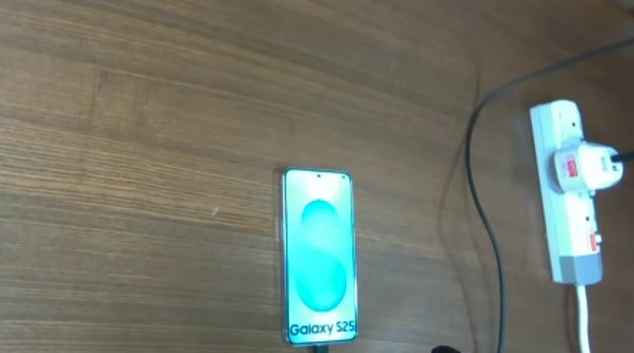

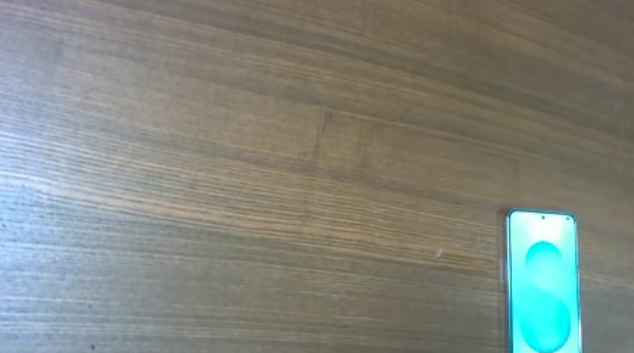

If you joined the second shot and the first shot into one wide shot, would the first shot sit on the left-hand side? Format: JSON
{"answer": "no"}
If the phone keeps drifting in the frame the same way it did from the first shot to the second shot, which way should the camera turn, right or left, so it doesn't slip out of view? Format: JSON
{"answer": "right"}
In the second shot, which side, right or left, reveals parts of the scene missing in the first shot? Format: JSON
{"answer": "left"}
